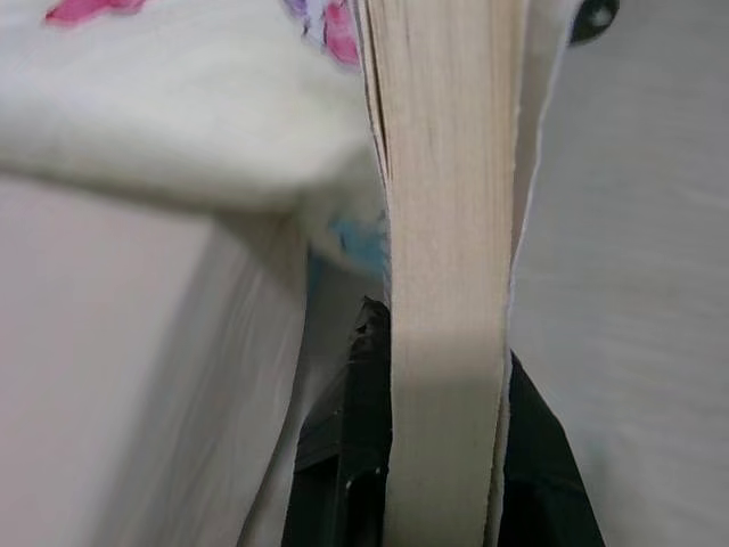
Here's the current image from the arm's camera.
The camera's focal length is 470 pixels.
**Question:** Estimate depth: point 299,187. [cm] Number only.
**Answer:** 32.6

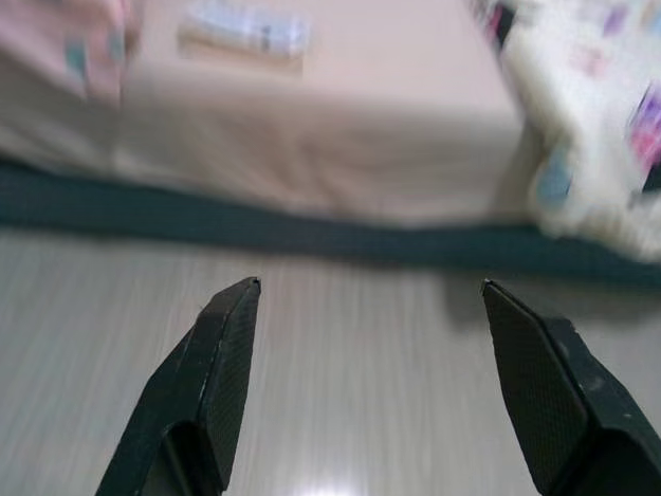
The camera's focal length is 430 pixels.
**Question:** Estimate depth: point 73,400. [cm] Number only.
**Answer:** 72.0

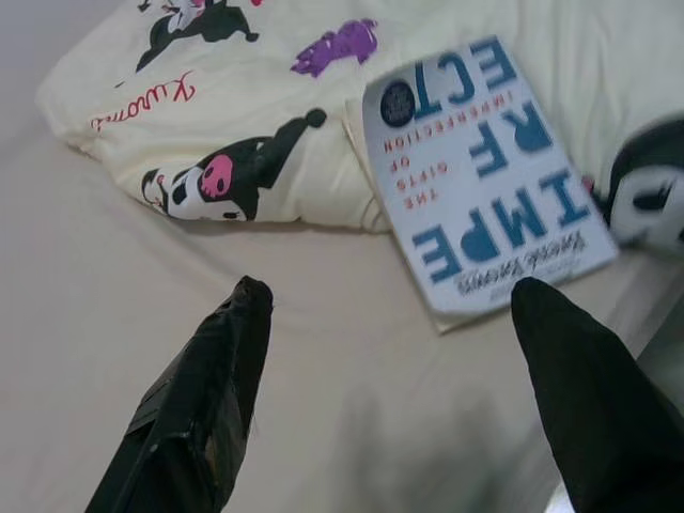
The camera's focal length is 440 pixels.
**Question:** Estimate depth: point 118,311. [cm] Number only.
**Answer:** 46.0

